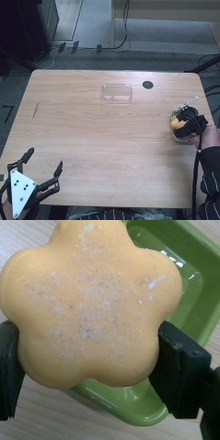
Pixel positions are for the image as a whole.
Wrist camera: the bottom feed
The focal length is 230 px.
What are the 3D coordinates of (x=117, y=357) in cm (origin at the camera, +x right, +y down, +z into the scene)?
(0.2, 0.9, 7.8)

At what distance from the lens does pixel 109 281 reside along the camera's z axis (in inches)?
2.94

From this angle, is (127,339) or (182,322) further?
(182,322)

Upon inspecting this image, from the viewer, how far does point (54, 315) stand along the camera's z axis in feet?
0.233

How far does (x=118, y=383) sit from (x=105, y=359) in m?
0.011

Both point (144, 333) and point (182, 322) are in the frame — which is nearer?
point (144, 333)

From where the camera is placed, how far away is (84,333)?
7.4 cm

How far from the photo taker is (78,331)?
0.073m

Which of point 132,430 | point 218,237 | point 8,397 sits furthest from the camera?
point 218,237

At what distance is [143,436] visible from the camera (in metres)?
0.179

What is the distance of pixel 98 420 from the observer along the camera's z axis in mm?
167

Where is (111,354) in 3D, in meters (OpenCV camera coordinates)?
(0.000, 0.008, 0.077)

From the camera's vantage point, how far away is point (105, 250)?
73 mm

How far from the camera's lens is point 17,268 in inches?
2.68

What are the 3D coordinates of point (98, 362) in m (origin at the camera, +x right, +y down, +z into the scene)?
(-0.004, 0.011, 0.077)

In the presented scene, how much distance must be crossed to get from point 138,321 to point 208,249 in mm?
99

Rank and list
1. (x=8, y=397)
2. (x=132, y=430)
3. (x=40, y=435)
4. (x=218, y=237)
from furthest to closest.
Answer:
(x=218, y=237)
(x=132, y=430)
(x=40, y=435)
(x=8, y=397)

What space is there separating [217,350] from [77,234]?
176mm

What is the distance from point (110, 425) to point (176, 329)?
109 mm

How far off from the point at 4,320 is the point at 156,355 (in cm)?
10.9

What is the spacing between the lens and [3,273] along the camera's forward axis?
69 millimetres

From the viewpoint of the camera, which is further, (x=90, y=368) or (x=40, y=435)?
(x=40, y=435)
